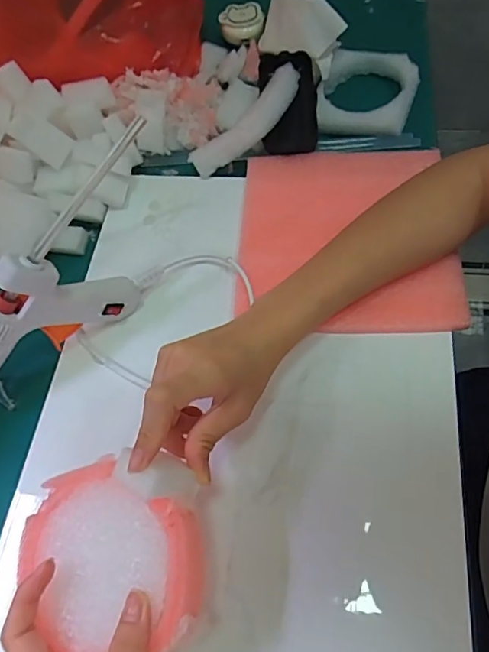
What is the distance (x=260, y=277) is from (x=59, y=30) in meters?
0.294

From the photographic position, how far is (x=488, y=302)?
1.155 m

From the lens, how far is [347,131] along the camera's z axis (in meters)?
0.466

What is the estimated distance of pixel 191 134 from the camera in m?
0.476

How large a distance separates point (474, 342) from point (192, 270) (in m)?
0.928

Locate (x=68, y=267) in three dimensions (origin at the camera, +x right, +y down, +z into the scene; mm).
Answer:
(-152, -53, 462)

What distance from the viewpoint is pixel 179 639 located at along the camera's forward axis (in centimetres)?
26.3

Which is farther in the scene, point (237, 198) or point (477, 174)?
point (237, 198)

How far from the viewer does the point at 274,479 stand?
346mm

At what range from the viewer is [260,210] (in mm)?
420

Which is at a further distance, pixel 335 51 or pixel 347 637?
pixel 335 51

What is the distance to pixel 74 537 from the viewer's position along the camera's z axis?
29.3 centimetres

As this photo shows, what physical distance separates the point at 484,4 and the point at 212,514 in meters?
1.216

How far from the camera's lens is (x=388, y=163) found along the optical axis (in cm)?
43.1

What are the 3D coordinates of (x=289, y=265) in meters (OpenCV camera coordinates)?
(0.038, -0.050, 0.404)

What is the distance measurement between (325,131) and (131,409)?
0.310 metres

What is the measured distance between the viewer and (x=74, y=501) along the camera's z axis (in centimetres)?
29.8

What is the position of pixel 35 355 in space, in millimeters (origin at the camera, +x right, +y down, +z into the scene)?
(-162, 21, 424)

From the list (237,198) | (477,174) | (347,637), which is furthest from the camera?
(237,198)

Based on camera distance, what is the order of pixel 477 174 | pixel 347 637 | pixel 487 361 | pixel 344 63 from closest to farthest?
pixel 347 637, pixel 477 174, pixel 344 63, pixel 487 361

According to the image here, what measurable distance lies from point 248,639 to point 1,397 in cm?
25.0

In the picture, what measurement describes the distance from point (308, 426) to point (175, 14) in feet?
1.339

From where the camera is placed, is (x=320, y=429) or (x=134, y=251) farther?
(x=134, y=251)
